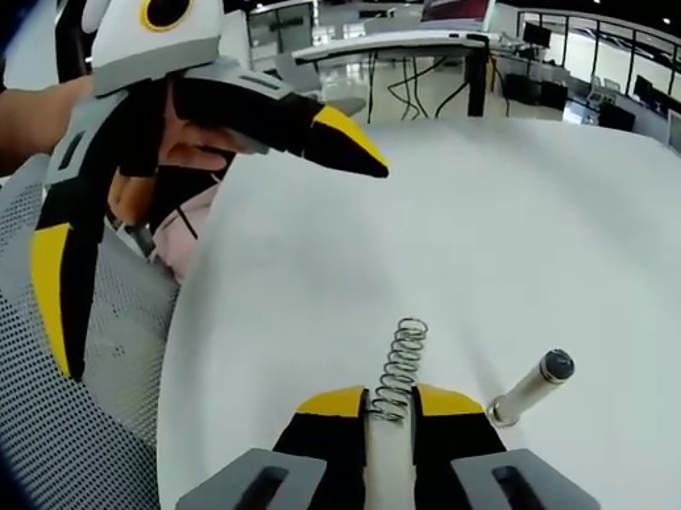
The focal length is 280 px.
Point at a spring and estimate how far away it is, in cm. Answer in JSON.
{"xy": [390, 402], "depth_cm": 11.6}
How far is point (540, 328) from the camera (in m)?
0.14
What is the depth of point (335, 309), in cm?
15.9
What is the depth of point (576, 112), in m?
3.31
